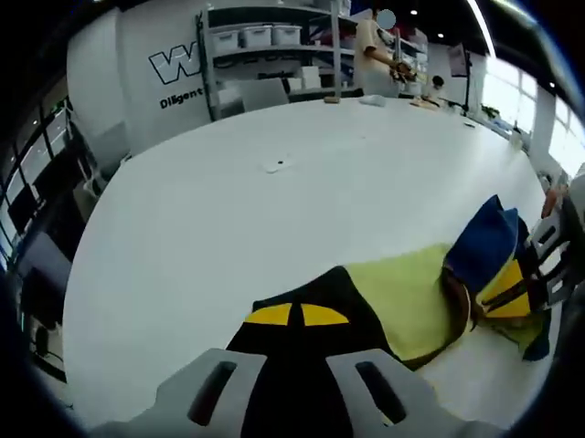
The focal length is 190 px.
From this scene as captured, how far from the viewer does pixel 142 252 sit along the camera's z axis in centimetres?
19.4

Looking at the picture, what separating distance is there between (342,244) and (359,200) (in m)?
0.08

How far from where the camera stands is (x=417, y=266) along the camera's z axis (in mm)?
148

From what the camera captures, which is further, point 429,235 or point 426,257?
point 429,235

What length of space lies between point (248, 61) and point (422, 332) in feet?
8.92

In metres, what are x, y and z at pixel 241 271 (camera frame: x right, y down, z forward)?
(-0.052, 0.050, 0.174)

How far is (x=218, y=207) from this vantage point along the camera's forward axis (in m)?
0.25

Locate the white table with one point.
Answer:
(229, 210)

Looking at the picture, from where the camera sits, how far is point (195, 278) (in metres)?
0.17

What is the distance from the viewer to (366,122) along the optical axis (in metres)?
0.52

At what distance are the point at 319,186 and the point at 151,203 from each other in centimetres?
29.5

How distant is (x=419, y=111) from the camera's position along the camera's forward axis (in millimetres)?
775

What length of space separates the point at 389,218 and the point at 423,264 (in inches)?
3.00

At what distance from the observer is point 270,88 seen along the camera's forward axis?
1.48 metres

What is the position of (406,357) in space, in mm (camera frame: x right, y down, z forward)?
(79, 100, 96)

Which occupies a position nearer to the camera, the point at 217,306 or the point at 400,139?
the point at 217,306

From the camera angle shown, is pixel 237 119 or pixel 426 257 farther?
pixel 237 119

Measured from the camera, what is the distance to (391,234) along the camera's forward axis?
0.632 ft
